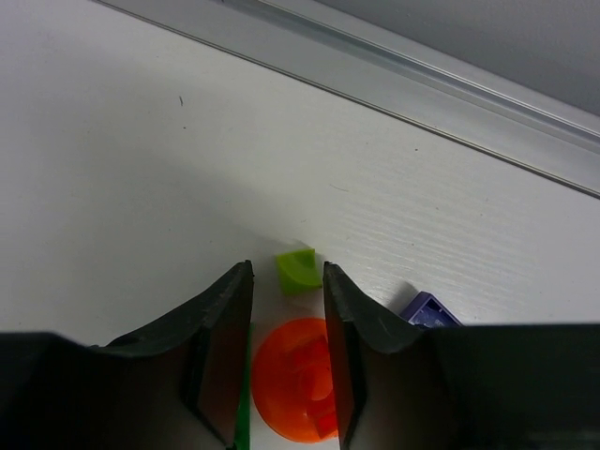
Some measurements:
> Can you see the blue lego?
Yes.
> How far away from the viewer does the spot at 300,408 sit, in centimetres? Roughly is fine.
14 cm.
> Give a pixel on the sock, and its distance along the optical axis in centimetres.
I can't find the sock in this picture.
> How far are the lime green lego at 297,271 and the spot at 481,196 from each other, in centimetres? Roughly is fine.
9 cm.
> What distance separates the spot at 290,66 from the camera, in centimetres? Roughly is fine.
17 cm.
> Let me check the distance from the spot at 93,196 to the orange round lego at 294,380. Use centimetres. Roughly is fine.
11 cm.
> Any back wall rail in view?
Yes.
